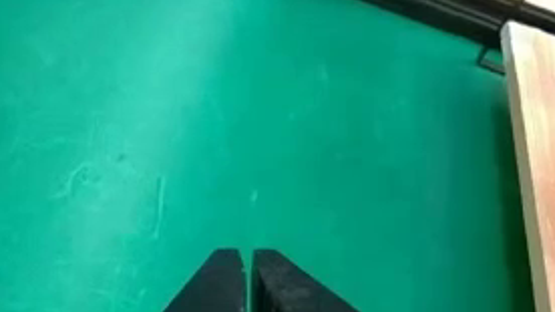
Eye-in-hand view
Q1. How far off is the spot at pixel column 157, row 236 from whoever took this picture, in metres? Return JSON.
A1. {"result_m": 0.351}

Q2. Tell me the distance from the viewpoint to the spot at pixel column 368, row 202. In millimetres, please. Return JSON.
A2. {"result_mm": 422}

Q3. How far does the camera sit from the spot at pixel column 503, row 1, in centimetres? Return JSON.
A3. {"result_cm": 63.6}

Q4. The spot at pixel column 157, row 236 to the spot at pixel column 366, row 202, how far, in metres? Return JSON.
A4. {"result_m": 0.140}

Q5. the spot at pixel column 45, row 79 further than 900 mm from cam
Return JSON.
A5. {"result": false}

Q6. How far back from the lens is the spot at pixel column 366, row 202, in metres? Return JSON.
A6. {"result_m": 0.422}

